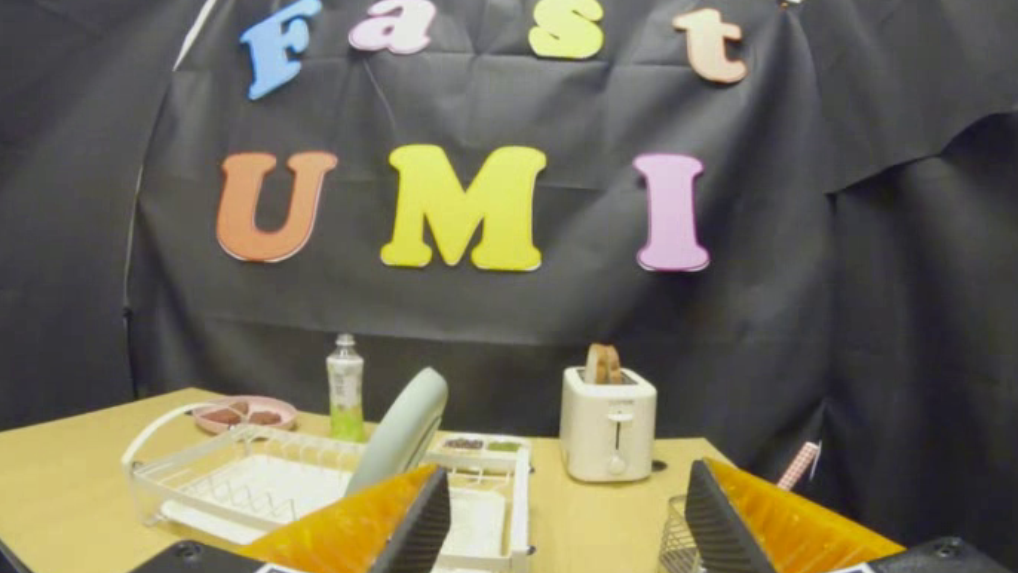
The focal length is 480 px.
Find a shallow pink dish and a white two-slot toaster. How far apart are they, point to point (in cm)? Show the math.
Shallow pink dish: pixel (245, 414), depth ≈ 70.2 cm
White two-slot toaster: pixel (607, 422), depth ≈ 64.8 cm
Offset in the image plane ≈ 66.2 cm
Depth offset = 70.2 − 64.8 = 5.4 cm
Distance = √(offset in the image plane² + depth offset²) = √(66.2² + 5.4²) = 66.4 cm
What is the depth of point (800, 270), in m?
1.03
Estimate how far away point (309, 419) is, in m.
0.81
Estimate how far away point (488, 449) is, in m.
0.77
